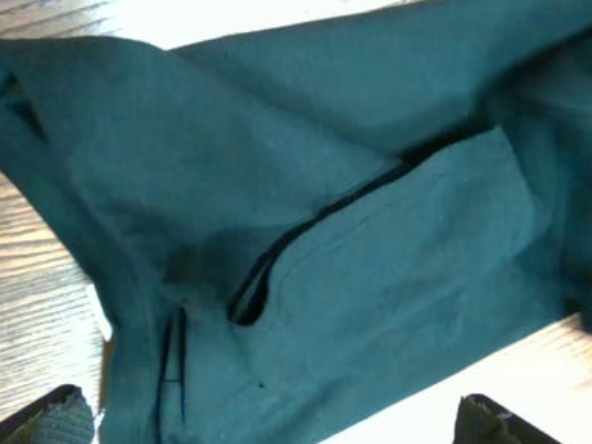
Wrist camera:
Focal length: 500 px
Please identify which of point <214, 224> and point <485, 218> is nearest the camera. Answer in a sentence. I'd say point <214, 224>.
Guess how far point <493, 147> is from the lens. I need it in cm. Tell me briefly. Depth: 25.1 cm.
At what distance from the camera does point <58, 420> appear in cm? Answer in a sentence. I'd estimate 8.0 cm.
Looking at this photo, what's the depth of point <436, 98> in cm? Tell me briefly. Around 23.7 cm.
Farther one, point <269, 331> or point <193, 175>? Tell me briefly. Point <269, 331>, by depth.
